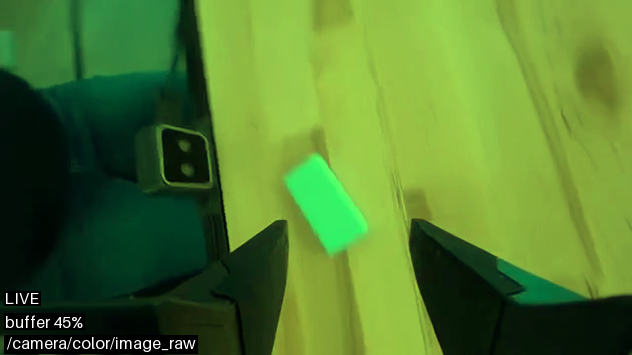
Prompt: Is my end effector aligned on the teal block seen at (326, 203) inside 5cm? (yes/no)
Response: Yes

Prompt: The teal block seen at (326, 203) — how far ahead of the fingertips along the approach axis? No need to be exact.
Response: 9cm

